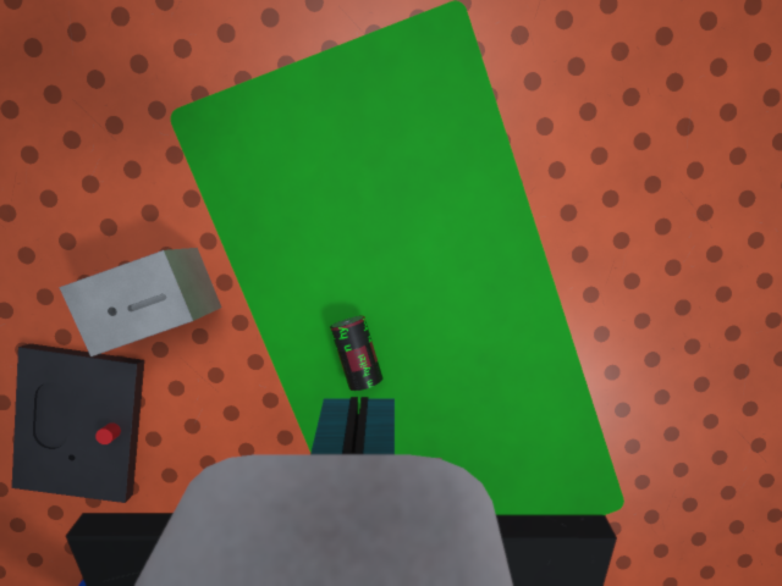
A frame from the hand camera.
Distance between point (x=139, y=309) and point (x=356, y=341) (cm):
17.5
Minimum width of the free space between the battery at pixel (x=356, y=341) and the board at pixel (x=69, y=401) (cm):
18.3
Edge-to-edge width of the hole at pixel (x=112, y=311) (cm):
0.7
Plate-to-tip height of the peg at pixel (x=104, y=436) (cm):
1.3
